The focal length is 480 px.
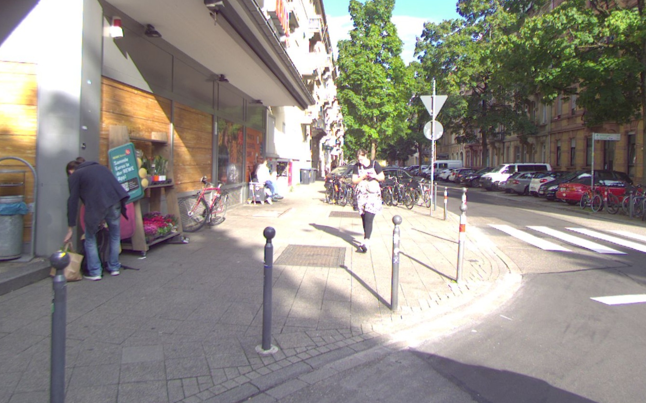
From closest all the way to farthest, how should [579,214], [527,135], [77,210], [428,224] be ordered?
[77,210] < [428,224] < [579,214] < [527,135]

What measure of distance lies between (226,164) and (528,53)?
52.6 feet

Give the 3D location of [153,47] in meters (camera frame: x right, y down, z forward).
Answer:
(-2.92, -2.56, 7.97)

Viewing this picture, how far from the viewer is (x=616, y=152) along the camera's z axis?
31748 mm

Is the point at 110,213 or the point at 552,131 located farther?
the point at 552,131

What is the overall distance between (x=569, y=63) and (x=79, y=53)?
19.8 m

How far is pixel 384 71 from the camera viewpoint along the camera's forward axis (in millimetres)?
28163

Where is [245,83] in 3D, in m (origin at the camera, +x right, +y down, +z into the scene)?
(-2.21, -3.25, 13.37)

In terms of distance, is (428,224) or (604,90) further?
(604,90)

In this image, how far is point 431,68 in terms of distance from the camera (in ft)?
138

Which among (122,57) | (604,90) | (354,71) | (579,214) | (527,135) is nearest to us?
(122,57)

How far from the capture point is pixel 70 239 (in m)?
5.40

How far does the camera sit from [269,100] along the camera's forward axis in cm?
1708

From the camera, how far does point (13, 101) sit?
5.70 m

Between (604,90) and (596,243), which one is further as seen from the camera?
(604,90)

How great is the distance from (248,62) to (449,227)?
605 centimetres

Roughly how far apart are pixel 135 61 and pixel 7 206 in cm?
299

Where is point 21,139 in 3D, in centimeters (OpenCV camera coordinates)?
(-372, -74, 575)

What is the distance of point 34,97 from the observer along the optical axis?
5.76 m

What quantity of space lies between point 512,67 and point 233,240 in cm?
1750

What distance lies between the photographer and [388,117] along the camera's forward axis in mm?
29769

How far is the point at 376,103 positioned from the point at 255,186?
57.7 feet

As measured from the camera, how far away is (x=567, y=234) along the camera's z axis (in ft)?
36.2
